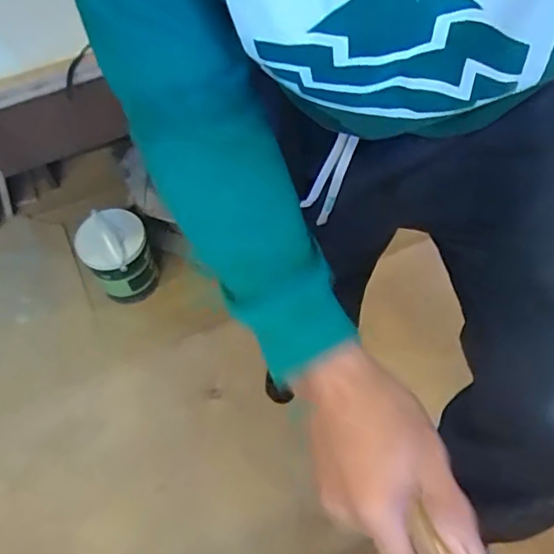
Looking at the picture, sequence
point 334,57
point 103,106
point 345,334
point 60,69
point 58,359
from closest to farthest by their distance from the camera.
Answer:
point 334,57
point 345,334
point 60,69
point 103,106
point 58,359

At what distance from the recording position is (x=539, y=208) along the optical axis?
1.679ft

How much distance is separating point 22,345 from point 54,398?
0.256 meters

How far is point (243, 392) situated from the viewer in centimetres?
137.1

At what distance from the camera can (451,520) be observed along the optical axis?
0.332m

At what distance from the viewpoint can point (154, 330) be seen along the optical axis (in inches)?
59.38

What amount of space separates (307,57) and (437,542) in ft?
0.990

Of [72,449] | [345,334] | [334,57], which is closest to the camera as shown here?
[334,57]

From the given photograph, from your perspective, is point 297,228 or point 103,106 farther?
point 103,106

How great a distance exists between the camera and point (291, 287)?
1.248ft

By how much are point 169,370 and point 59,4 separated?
0.916 m

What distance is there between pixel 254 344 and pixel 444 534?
3.648 feet

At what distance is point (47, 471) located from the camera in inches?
51.85

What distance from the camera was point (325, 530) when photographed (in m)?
1.193

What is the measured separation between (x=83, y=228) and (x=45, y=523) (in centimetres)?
69.8

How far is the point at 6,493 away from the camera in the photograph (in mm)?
1281

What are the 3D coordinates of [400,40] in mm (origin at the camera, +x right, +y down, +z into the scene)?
(68, -130, 293)

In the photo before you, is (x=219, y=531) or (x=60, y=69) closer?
(x=60, y=69)

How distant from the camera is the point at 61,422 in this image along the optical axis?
1.381 m

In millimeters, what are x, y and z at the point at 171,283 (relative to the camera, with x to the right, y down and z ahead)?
(-291, 16, 1483)

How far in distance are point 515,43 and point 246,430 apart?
3.845 ft

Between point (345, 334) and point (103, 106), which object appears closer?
point (345, 334)

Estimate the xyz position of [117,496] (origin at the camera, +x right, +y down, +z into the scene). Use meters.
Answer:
(-0.379, 0.518, 1.287)
